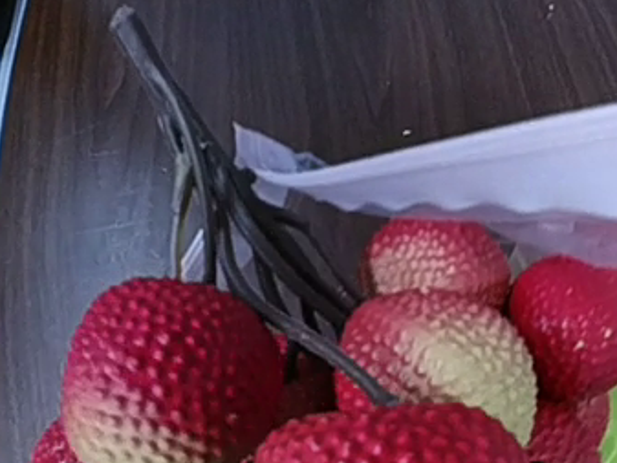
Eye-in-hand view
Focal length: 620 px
what depth is point (0, 43) at
[a] 43 cm
[b] 27 cm
[c] 16 cm
a
depth of point (191, 370)
[a] 10 cm
[b] 15 cm
[c] 7 cm
a
Give me the range from the camera to point (423, 134).
[a] 38 cm
[b] 160 cm
[c] 99 cm
[d] 62 cm
a
So how far away from us is point (530, 52) in this picture?
[a] 20 cm
[b] 40 cm
b
Tell me if point (59, 191) is beyond 26 cm from the camera.
[a] Yes
[b] No
a
Not the pixel distance, the real one: how far is point (462, 13) from point (0, 43)?
[a] 21 cm
[b] 13 cm
[c] 59 cm
[d] 35 cm
d
What distance is point (193, 26) from the camera at?
[a] 43 cm
[b] 78 cm
a
